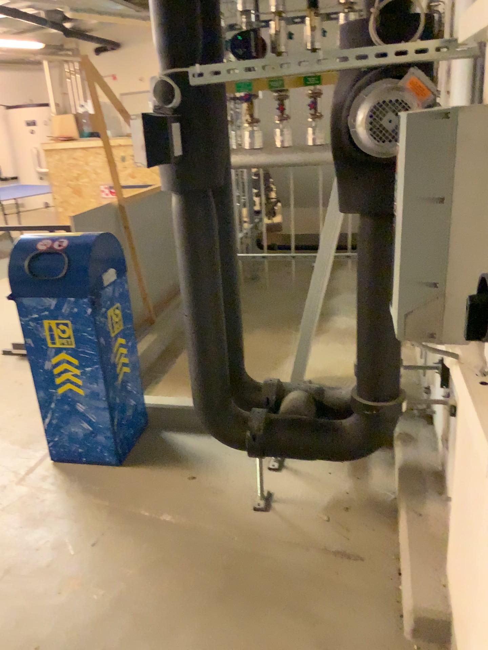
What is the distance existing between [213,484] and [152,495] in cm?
27

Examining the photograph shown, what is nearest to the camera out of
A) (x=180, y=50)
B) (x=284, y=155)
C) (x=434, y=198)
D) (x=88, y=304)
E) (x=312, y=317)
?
(x=434, y=198)

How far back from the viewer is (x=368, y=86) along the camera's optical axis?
1.37m

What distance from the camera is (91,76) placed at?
3.68 metres

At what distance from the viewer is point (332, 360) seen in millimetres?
3539

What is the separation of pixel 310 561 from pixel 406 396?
1.04m

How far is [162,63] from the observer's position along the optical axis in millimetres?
1626

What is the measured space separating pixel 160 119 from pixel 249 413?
46.6 inches

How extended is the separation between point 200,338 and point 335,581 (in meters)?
0.96

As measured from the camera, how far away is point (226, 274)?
2.07m

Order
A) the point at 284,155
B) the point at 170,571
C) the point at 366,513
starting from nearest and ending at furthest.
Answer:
the point at 170,571 < the point at 366,513 < the point at 284,155

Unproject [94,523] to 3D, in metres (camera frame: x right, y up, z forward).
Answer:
(-0.61, -0.84, 2.21)

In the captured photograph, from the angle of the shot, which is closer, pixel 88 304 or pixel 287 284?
pixel 88 304

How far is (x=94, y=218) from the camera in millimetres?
3848

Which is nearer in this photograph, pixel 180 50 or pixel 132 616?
pixel 180 50

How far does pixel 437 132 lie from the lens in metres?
0.90

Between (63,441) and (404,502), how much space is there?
1.58 meters

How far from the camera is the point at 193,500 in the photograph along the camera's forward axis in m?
2.30

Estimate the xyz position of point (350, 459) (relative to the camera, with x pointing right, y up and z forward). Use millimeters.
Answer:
(426, -560, 2131)

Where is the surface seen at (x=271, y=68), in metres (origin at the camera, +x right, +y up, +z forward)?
(0.08, 0.68, 1.47)

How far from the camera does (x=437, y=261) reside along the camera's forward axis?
98 cm

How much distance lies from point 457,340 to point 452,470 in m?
0.50

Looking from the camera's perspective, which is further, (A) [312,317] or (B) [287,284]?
(B) [287,284]
